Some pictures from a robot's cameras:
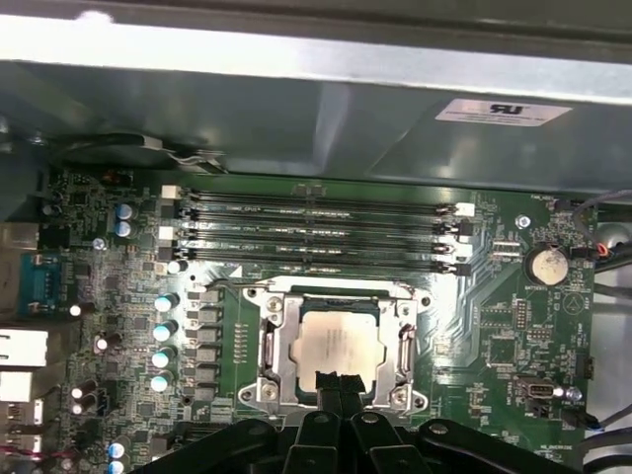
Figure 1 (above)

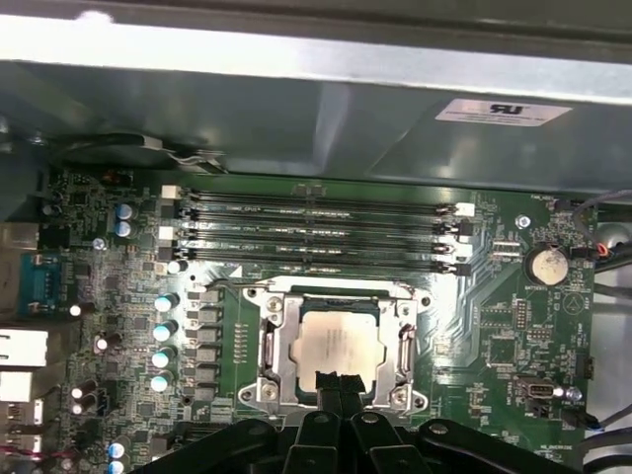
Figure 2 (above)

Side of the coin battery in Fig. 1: right.
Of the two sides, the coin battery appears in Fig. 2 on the right.
